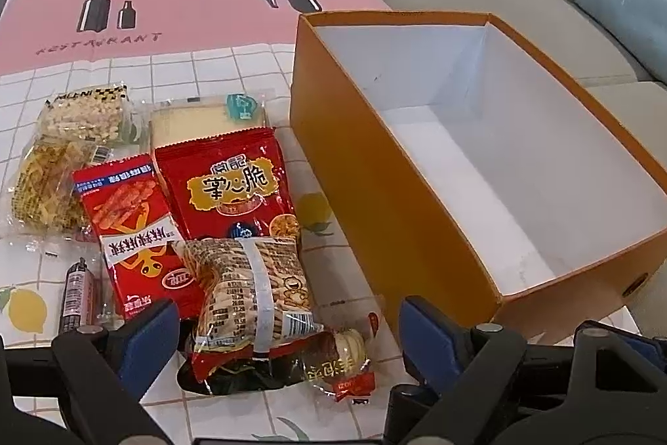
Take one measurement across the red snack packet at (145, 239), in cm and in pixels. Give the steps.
Physical size ≈ 5.2 cm
Edge pixels: (103, 255), (177, 227)
Size in pixels = √((177 − 103)² + (255 − 227)²) = 79 px
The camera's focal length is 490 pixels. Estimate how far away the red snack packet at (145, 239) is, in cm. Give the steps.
Depth = focal length × physical size ÷ size in pixels = 490 × 5.2 ÷ 79 = 32.3 cm
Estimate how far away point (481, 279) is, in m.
0.213
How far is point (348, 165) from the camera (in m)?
0.344
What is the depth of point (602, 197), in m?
0.348
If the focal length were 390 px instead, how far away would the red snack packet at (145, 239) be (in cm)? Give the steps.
Depth = focal length × physical size ÷ size in pixels = 390 × 5.2 ÷ 79 = 25.7 cm
